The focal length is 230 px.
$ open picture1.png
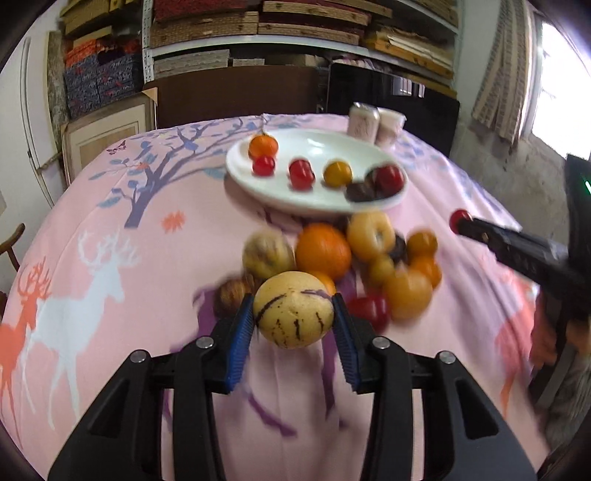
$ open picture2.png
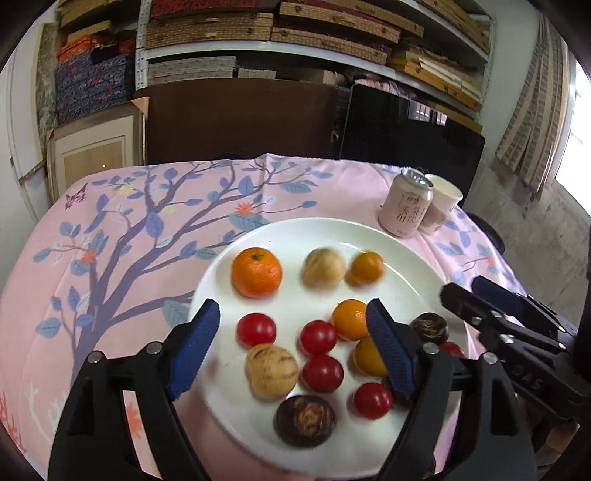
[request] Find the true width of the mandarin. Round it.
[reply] About 5 cm.
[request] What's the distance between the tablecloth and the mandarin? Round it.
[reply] About 20 cm.
